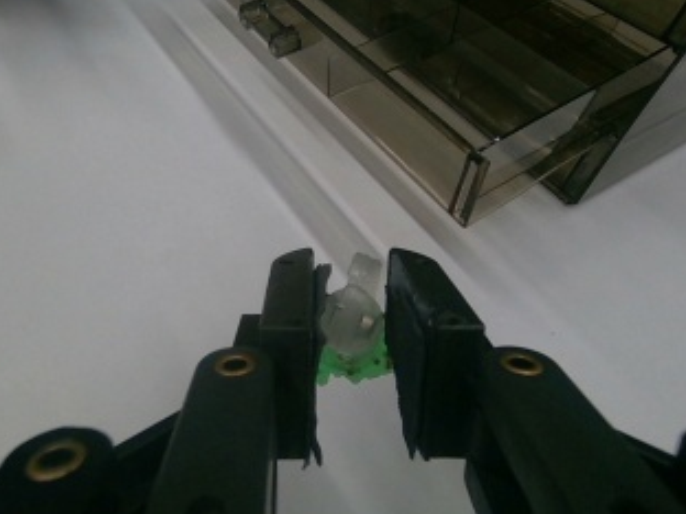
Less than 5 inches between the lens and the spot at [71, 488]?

yes

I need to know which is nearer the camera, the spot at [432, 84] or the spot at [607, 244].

the spot at [607, 244]

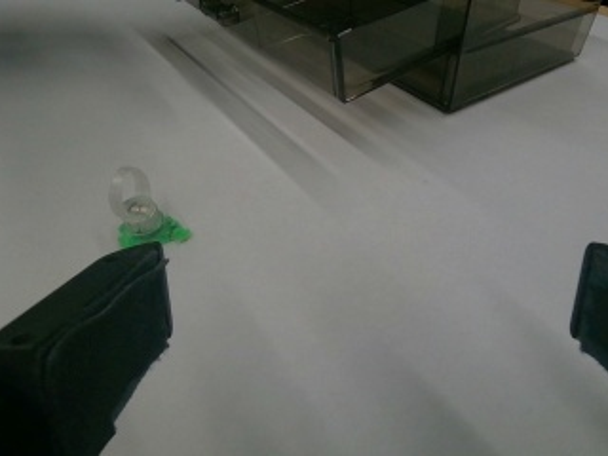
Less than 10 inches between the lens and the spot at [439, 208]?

yes

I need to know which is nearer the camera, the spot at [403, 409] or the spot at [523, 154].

the spot at [403, 409]

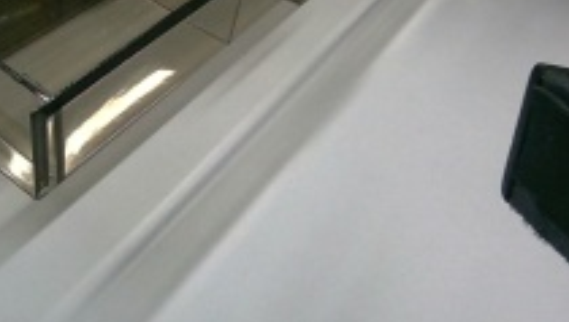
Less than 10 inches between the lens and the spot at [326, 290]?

yes

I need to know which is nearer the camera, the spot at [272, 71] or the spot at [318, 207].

the spot at [318, 207]

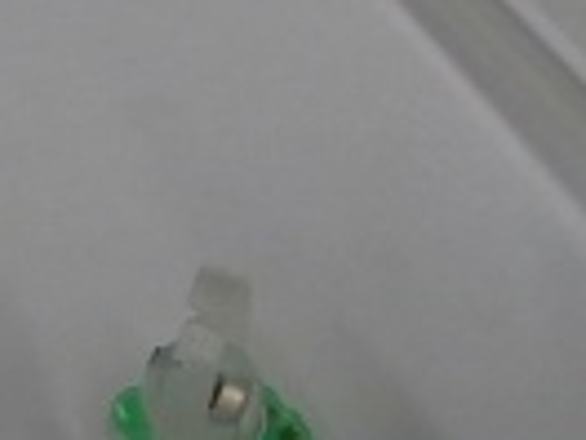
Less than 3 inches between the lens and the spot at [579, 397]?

no

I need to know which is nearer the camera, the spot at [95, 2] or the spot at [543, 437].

the spot at [543, 437]

